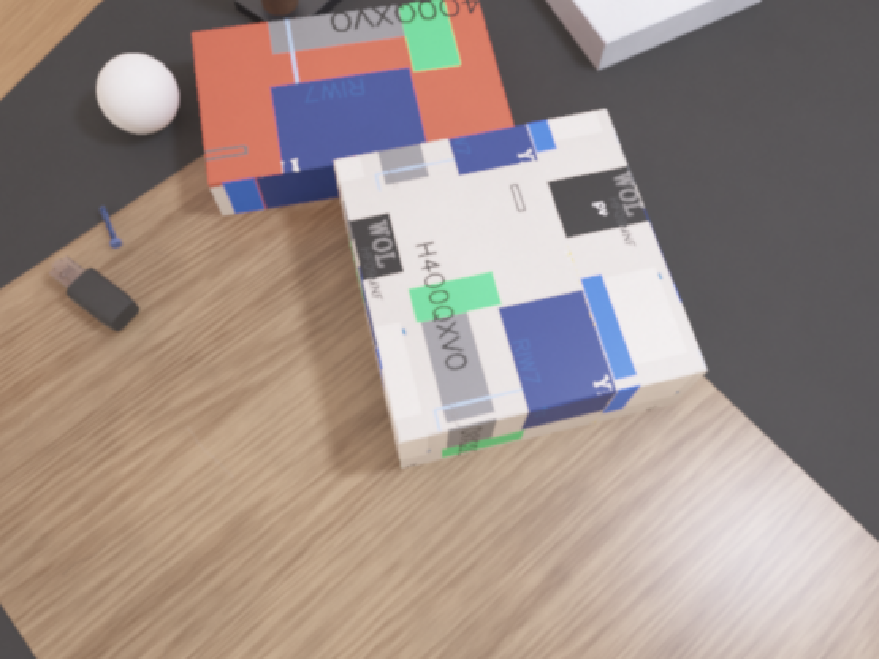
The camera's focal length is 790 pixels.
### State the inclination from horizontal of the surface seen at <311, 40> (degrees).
0 deg

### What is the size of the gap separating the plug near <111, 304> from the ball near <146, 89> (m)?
0.074 m

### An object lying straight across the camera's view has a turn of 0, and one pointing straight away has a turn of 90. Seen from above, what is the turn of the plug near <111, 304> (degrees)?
36 deg

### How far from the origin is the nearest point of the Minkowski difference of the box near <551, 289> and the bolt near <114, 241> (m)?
0.111 m

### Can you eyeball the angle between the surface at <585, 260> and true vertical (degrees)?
90 deg

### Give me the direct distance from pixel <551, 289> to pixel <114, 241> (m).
0.219 m

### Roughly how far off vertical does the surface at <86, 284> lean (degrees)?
89 deg

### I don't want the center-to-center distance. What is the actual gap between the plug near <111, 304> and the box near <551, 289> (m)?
0.106 m

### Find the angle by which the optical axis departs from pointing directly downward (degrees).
22 deg

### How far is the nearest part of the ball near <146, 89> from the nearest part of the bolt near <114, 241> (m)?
0.042 m

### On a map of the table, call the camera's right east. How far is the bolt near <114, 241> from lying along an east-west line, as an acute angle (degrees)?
64 deg

